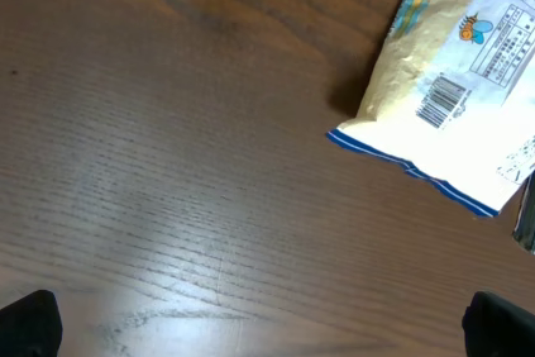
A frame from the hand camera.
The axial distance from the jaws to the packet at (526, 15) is 0.149 metres.
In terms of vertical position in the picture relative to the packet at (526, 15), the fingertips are further down.
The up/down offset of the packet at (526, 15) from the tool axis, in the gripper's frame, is 0.052 metres up.
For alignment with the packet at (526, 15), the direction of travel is right.
